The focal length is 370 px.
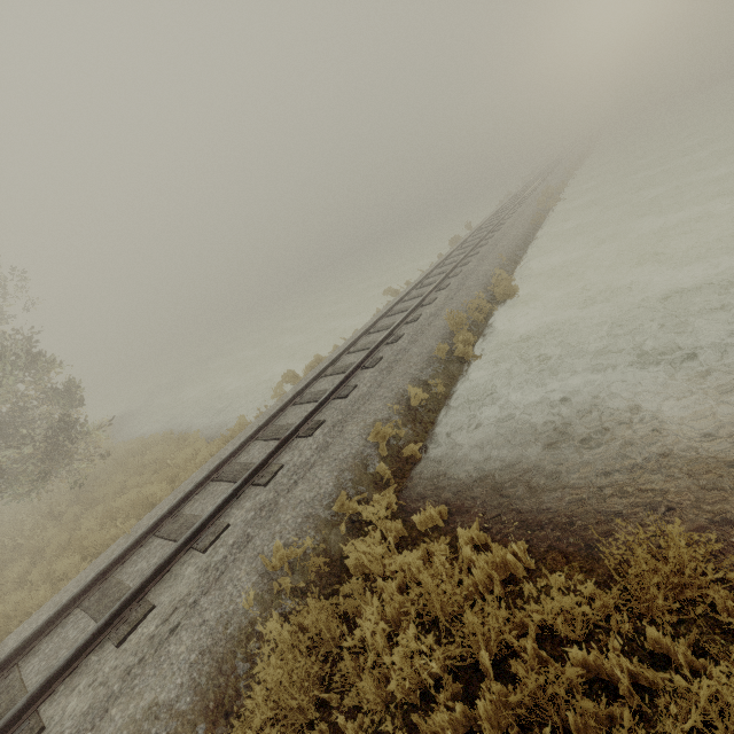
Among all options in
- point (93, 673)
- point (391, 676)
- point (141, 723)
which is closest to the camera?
point (391, 676)

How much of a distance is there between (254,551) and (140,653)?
5.50 ft

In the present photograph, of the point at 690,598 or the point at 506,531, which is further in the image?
the point at 506,531

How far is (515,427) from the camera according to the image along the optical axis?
627 centimetres

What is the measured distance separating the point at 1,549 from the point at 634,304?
59.5 ft

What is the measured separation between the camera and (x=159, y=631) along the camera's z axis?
479 cm

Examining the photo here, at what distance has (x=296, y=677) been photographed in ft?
11.8

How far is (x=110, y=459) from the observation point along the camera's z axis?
14.8 meters

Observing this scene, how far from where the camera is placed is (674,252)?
10.1m

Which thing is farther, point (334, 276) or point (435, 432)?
point (334, 276)

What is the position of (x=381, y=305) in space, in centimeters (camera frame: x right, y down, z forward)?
(89, -380, 2275)

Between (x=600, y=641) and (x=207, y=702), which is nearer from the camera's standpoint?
(x=600, y=641)

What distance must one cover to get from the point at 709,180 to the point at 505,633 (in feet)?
65.6

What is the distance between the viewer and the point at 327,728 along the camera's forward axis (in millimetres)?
3428

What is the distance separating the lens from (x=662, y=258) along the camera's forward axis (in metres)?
10.1

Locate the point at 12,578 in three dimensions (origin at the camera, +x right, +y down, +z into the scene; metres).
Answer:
(-8.71, 5.19, 9.01)

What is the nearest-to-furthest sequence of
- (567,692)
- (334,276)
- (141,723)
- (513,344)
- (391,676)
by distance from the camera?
(567,692) < (391,676) < (141,723) < (513,344) < (334,276)

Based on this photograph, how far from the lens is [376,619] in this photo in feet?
12.3

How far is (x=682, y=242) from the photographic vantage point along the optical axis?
10.5 metres

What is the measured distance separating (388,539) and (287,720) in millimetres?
2036
